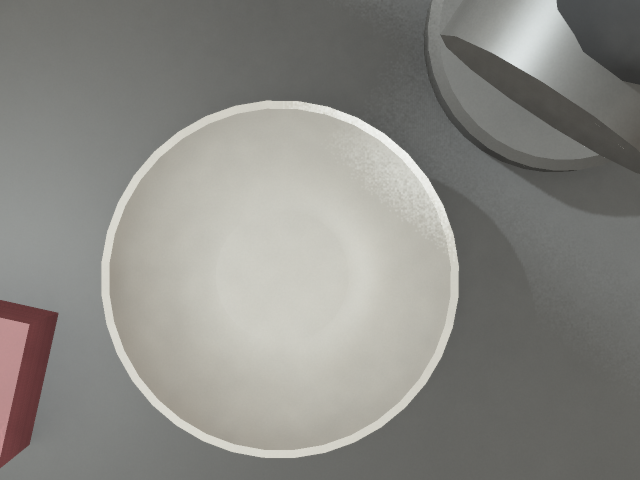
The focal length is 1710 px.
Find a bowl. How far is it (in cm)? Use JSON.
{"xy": [280, 279], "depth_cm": 67.5}
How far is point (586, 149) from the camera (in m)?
0.643
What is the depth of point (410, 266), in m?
0.664
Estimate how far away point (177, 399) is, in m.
0.649
